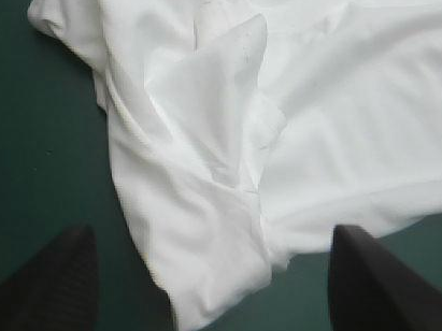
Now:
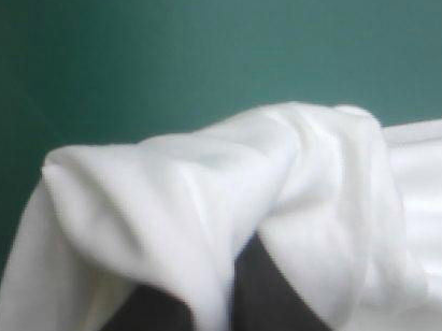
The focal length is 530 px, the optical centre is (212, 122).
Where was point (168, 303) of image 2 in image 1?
on the gripper
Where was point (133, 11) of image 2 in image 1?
out of view
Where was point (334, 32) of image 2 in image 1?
out of view
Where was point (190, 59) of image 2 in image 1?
out of view
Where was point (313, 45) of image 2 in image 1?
out of view
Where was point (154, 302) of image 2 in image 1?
on the gripper
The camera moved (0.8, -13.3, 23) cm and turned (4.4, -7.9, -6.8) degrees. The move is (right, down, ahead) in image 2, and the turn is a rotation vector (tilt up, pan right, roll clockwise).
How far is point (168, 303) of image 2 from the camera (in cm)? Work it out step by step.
Same point in image 1: it moves with the camera, so can't triangulate
Depth: about 8.3 cm
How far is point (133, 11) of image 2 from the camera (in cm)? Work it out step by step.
Same point in image 1: out of view, so can't triangulate
Depth: about 20.4 cm
